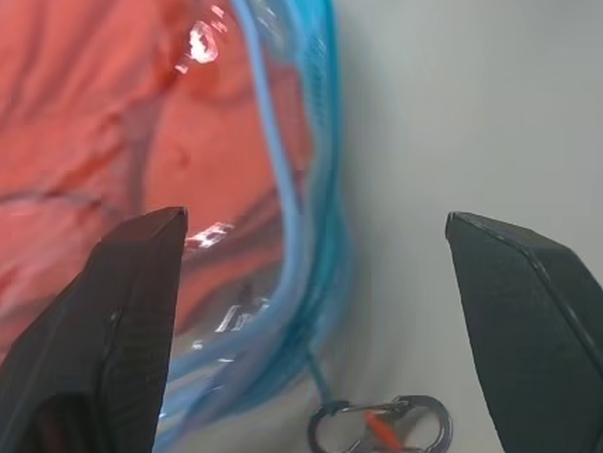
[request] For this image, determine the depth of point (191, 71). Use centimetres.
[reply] approx. 13.3 centimetres
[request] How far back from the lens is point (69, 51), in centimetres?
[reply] approx. 15.0 centimetres
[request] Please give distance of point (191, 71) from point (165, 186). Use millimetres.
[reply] approx. 30 millimetres
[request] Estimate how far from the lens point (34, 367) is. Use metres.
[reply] approx. 0.060 metres
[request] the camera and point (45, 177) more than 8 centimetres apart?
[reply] yep
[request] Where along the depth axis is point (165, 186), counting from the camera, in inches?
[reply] approx. 5.0 inches
